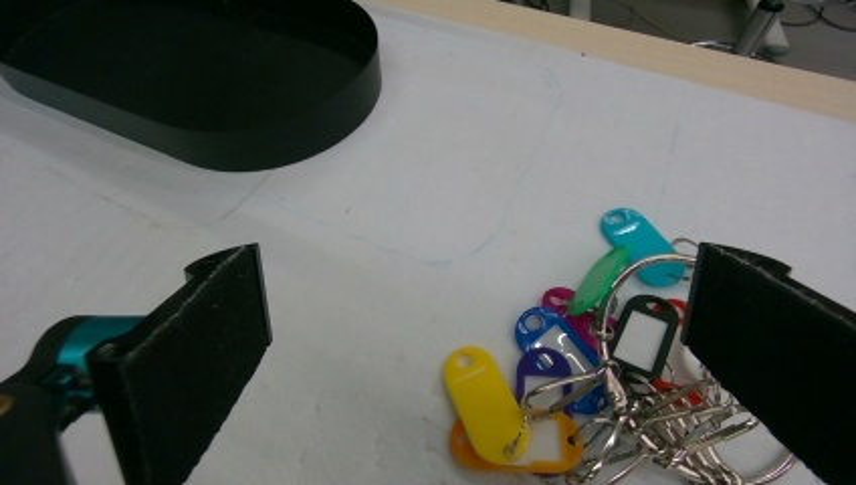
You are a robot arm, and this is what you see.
hey, in this photo is the yellow tag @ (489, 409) on the left or right side of the black oval tray @ (237, 83)?
A) left
B) right
Answer: B
Benchmarked against the black oval tray @ (237, 83), is the yellow tag farther or closer from the viewer's standpoint?
A) farther
B) closer
Answer: B
in the photo, does the black oval tray @ (237, 83) have to go down or up to get to the yellow tag?
A) down
B) up
Answer: A
